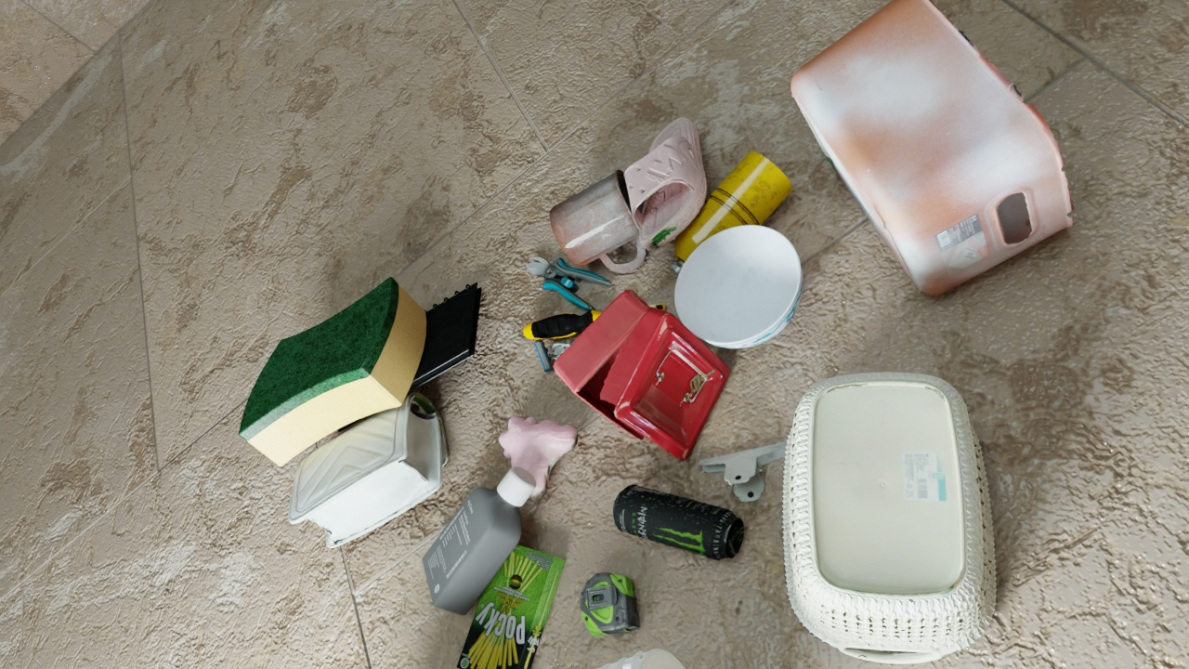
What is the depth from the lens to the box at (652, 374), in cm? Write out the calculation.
Edge pixels: (585, 328), (709, 415)
Physical size across the line of sight ≈ 16.6 cm
Size in the image = √((709 - 585)² + (415 - 328)²) = 151 px
Focal length ≈ 850 px
Depth = focal length × physical size / size in the image = 850 × 16.6 / 151 = 93.4 cm
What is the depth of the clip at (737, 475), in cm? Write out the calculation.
Edge pixels: (699, 463), (785, 444)
Physical size across the line of sight ≈ 9.3 cm
Size in the image = √((785 - 699)² + (463 - 444)²) = 88 px
Depth = focal length × physical size / size in the image = 850 × 9.3 / 88 = 89.8 cm
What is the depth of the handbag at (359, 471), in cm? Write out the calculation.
Edge pixels: (289, 520), (444, 431)
Physical size across the line of sight ≈ 23.6 cm
Size in the image = √((444 - 289)² + (520 - 431)²) = 179 px
Depth = focal length × physical size / size in the image = 850 × 23.6 / 179 = 112.1 cm
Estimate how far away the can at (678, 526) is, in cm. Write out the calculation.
Edge pixels: (613, 503), (743, 541)
Physical size across the line of sight ≈ 14.1 cm
Size in the image = √((743 - 613)² + (541 - 503)²) = 135 px
Depth = focal length × physical size / size in the image = 850 × 14.1 / 135 = 88.8 cm
